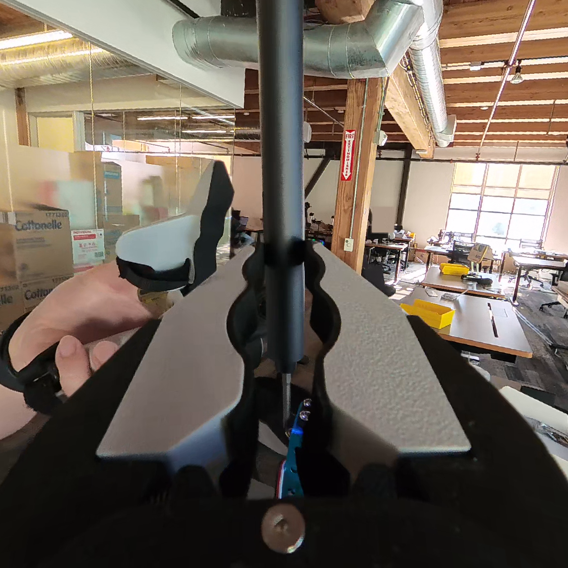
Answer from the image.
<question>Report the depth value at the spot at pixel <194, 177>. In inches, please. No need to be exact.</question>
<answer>Roughly 140 in from the viewpoint.</answer>
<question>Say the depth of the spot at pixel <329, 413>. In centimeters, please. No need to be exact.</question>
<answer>The camera is 7 cm from the spot at pixel <329, 413>.</answer>
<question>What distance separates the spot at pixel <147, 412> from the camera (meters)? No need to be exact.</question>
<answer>That's 0.07 m.</answer>
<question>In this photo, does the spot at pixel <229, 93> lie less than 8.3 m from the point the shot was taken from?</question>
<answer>yes</answer>
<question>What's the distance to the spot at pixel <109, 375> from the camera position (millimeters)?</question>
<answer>It's roughly 80 mm from the lens.</answer>
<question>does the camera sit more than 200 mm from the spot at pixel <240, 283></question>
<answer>no</answer>
